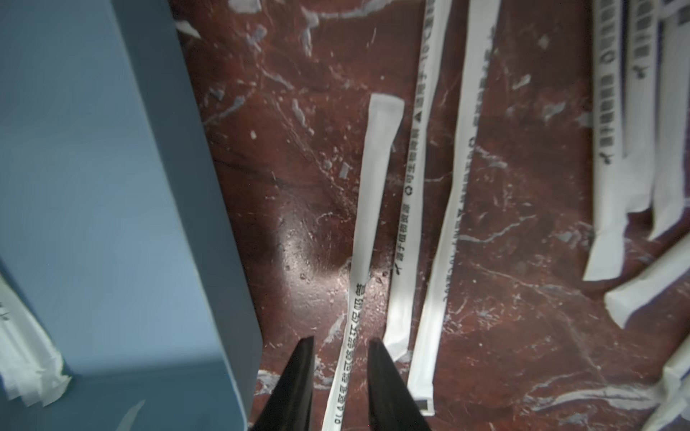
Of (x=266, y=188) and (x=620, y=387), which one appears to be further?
(x=620, y=387)

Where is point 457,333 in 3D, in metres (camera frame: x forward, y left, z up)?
(0.135, -0.065, -0.063)

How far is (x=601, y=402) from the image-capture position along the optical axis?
0.468 ft

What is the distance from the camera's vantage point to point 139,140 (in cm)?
11.1

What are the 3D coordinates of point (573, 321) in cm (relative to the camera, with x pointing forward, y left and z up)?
(13.0, -12.6, -5.5)

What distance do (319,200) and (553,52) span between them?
11.6 cm

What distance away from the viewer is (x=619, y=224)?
113 millimetres

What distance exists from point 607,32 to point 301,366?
0.539 ft

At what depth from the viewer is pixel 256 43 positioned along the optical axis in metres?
0.103

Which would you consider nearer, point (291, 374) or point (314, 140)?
point (291, 374)

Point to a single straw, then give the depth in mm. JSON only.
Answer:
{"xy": [367, 209], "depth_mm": 119}

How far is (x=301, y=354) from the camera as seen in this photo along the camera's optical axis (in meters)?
0.081

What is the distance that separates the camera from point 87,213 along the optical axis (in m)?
0.118

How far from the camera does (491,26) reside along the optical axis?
0.322 feet

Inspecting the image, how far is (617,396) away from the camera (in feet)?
0.464

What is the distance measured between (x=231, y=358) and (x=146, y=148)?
95mm

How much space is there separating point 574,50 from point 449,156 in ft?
0.204
